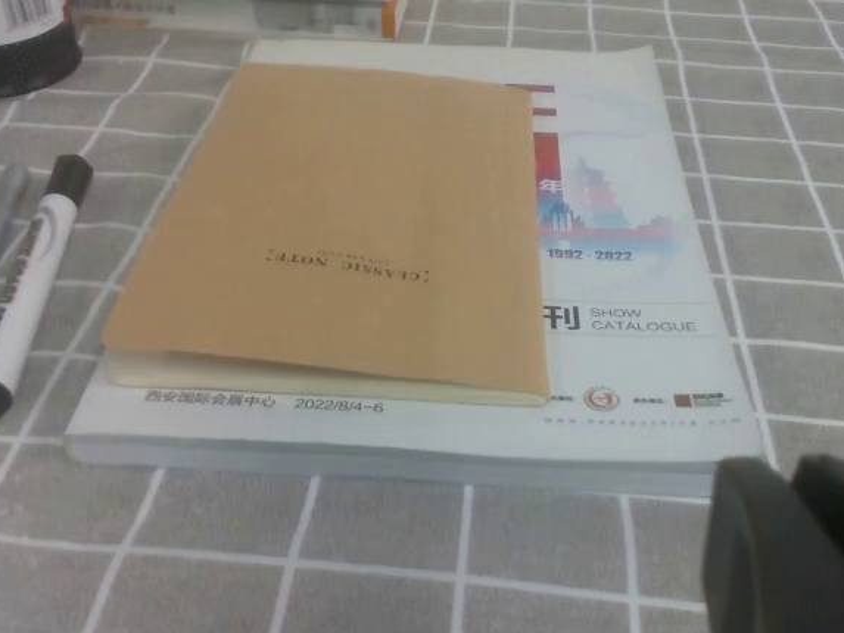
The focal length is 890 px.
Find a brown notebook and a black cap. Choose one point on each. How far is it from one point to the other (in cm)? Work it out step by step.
Brown notebook: at (342, 246), depth ≈ 33.3 cm
Black cap: at (71, 177), depth ≈ 38.0 cm
Gap in the image plane ≈ 12.5 cm
Depth gap = 38.0 - 33.3 = 4.7 cm
Distance = √(gap in the image plane² + depth gap²) = √(12.5² + 4.7²) = 13.4 cm
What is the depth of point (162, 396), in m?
0.287
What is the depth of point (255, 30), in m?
0.512
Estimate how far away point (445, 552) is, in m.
0.262
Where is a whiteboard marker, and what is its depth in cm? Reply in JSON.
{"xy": [18, 312], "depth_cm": 31.3}
